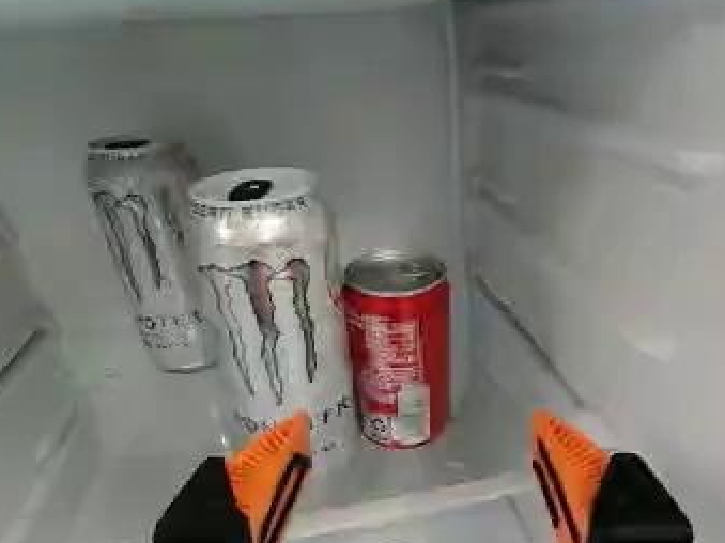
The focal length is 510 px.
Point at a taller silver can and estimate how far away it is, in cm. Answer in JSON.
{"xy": [274, 311], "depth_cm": 22.0}
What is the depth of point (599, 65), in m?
0.250
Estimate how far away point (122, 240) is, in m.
0.321
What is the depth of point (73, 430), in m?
0.444
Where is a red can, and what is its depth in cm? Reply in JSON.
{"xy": [400, 355], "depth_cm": 26.4}
